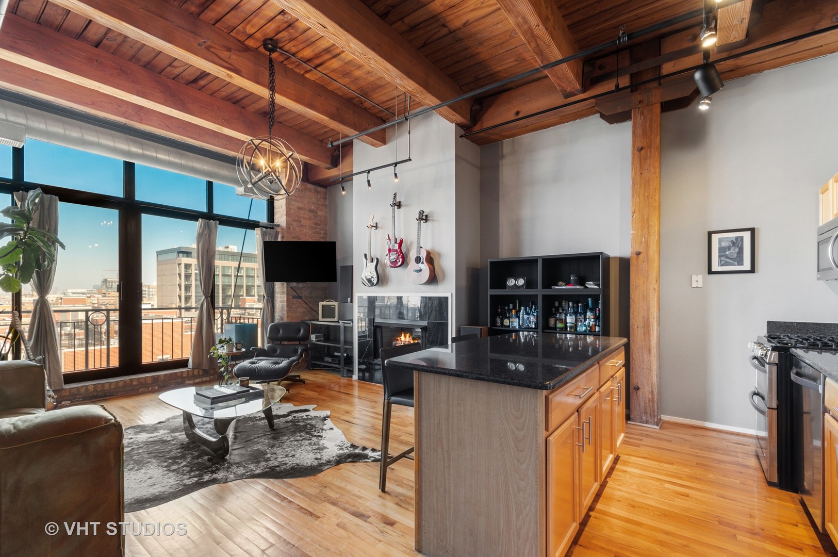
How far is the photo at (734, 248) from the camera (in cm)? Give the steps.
Edge pixels: (708, 250), (755, 250)
Physical size ~ 42.3 cm
Apparent size = 755 - 708 = 47 px
Focal length ~ 350 px
Distance = focal length * physical size / apparent size = 350 * 42.3 / 47 = 315.0 cm
